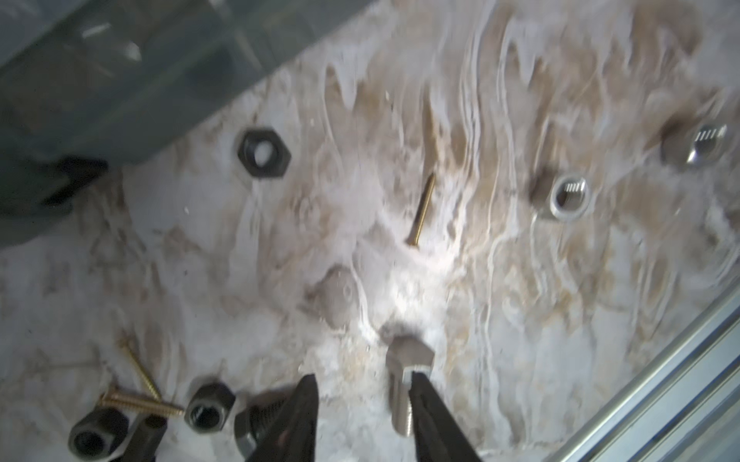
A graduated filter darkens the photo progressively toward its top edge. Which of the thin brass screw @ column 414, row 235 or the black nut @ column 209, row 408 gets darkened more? The thin brass screw
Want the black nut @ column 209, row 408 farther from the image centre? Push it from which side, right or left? Right
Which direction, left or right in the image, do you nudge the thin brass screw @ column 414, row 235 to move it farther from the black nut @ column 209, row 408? Right
